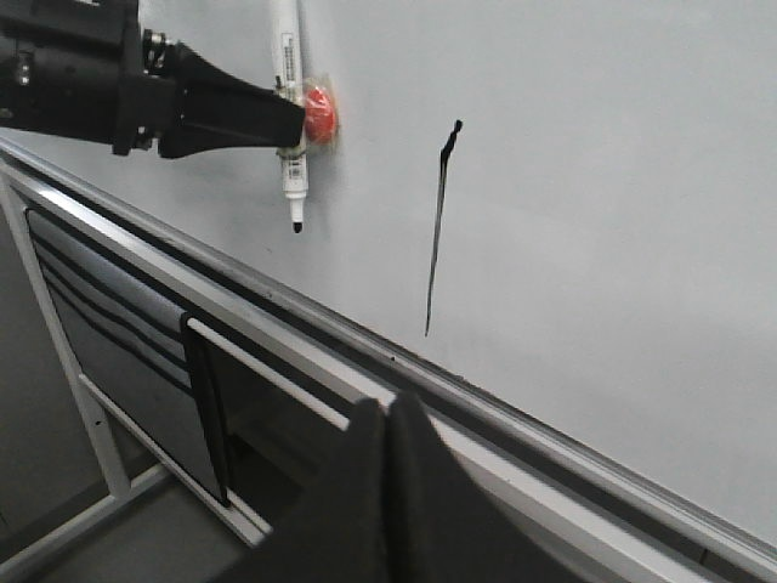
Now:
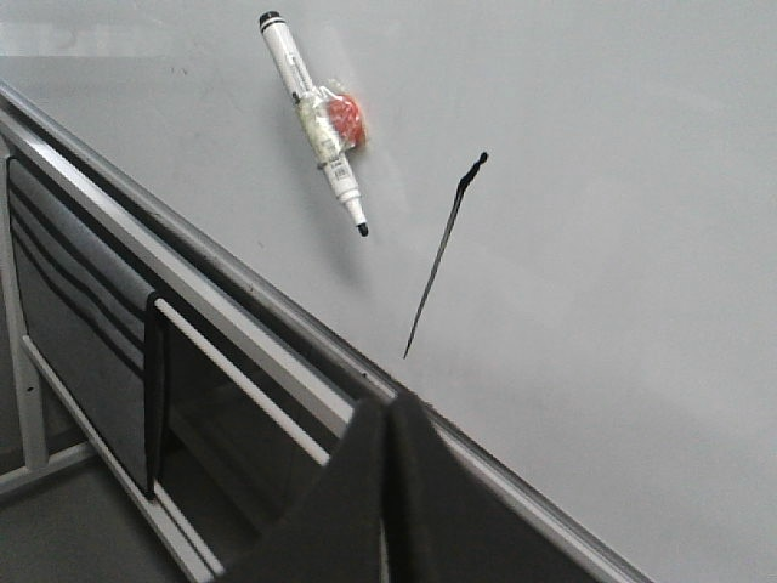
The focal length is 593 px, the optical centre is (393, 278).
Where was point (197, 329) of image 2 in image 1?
[231, 341]
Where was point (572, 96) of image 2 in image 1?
[534, 42]
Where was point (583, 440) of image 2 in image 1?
[616, 387]
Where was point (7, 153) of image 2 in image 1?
[24, 206]
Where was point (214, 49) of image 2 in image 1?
hidden
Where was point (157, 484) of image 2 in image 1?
[230, 491]
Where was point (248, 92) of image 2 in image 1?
hidden
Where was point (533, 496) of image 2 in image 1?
[579, 449]
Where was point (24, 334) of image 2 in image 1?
[80, 373]
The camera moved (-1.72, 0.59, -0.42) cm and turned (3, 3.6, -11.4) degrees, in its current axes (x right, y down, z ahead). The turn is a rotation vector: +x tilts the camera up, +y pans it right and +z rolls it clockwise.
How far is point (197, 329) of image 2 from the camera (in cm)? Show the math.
Same point in image 1: (231, 341)
Lens distortion: small
Corrected for the turn = (231, 341) rotated by (-3, -3.6, 11.4) degrees = (177, 336)
Shift in x = 177 − 197 = -20 px
Pixels from centre = 177 − 393 = -216 px
Depth = (focal length × move right − pixels from centre × move ahead) / shift = (593 × (-1.72) − (-216) × (-0.42)) / (-20) = (-1019.96 − 90.72) / (-20) = -1110.68 / (-20) = 55.5 cm
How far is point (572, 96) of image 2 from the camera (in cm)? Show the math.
Same point in image 1: (534, 42)
Lens distortion: small
Corrected for the turn = (534, 42) rotated by (-3, -3.6, 11.4) degrees = (532, 108)
Shift in x = 532 − 572 = -40 px
Pixels from centre = 532 − 393 = 139 px
Depth = (focal length × move right − pixels from centre × move ahead) / shift = (593 × (-1.72) − 139 × (-0.42)) / (-40) = (-1019.96 − (-58.38)) / (-40) = -961.58 / (-40) = 24.0 cm
